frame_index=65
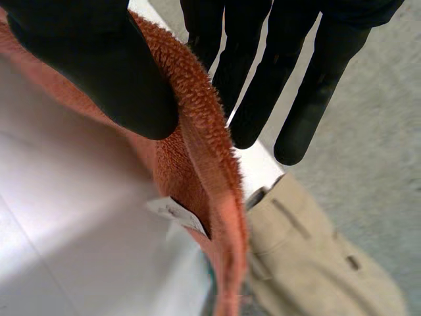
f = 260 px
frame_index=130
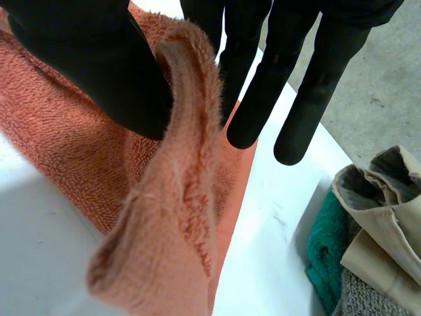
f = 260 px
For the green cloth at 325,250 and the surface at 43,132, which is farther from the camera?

The green cloth at 325,250.

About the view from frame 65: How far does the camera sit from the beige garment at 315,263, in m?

0.232 meters.

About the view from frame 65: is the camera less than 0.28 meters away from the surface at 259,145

No.

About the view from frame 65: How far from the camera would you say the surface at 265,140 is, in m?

0.674 meters.

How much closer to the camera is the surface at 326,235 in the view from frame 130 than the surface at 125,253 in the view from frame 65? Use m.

0.034 meters.

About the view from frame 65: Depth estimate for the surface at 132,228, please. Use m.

0.267 meters.

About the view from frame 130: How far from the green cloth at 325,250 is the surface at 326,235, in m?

0.014 meters.

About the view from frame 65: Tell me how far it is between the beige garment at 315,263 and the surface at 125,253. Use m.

0.179 meters.

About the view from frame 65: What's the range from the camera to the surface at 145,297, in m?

0.245 meters.

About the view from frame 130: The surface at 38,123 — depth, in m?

0.148 meters.

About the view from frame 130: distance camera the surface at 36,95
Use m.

0.154 meters.

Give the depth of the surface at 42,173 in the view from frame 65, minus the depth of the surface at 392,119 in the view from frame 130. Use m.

-0.273 meters.

